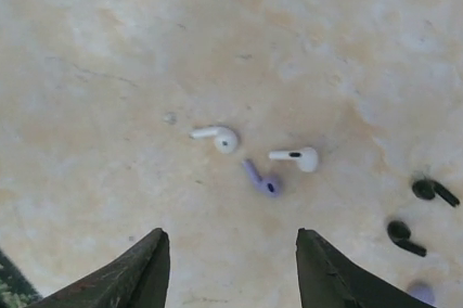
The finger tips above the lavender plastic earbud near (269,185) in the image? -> no
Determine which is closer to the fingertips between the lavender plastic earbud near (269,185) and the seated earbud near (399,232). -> lavender plastic earbud
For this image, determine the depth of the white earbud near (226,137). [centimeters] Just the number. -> 27.7
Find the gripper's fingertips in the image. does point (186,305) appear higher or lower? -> lower
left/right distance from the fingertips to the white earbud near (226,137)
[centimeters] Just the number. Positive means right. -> -0.9
